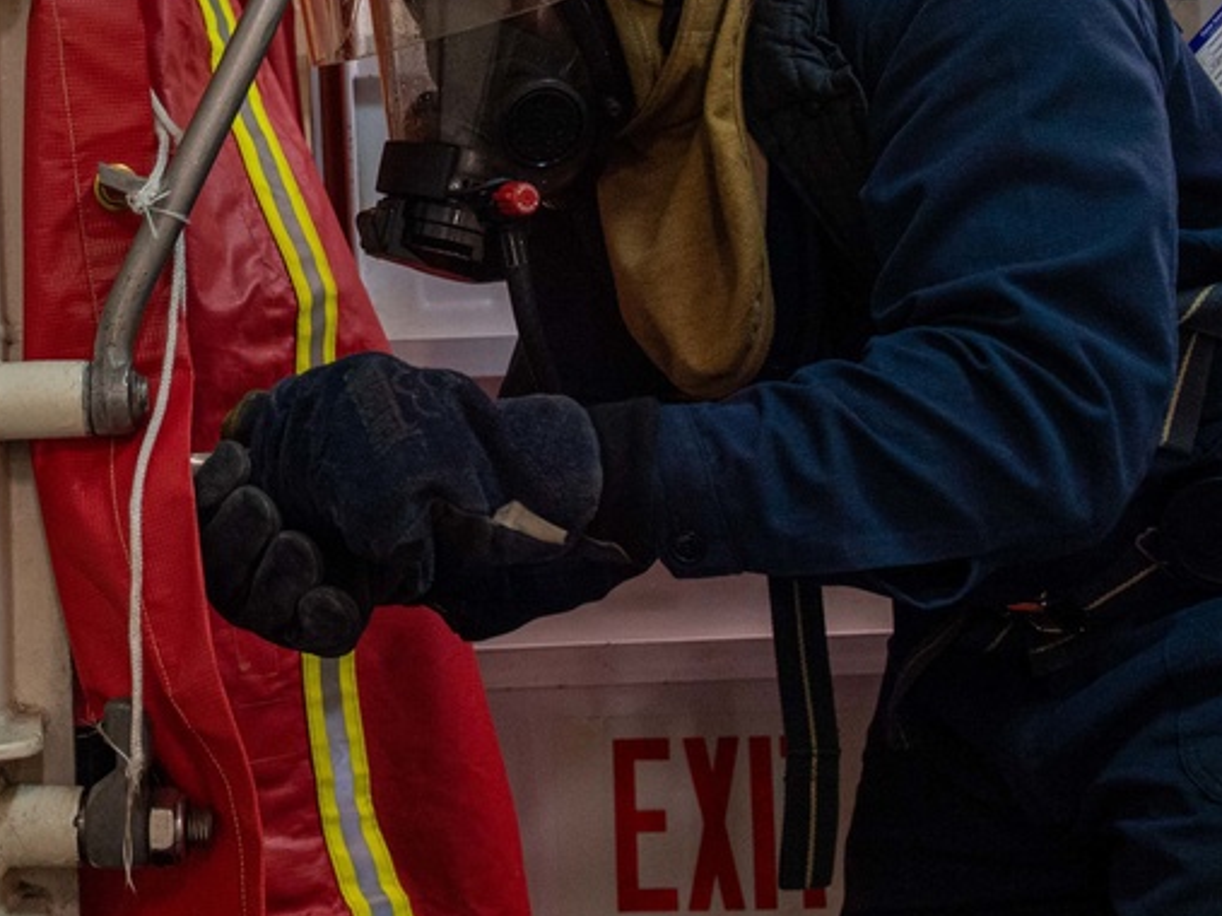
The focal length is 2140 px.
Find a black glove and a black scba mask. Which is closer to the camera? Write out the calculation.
Black glove: pixel (408, 505), depth ≈ 113.0 cm
Black scba mask: pixel (485, 15), depth ≈ 142.3 cm
Comparison: 113.0 < 142.3
Answer: black glove
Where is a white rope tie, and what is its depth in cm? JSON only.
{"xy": [141, 468], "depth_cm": 118.5}
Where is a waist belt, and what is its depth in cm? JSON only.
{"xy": [1170, 533], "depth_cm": 128.3}
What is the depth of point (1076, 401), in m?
1.132
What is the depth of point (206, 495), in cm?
120.2
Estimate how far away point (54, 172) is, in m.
1.244
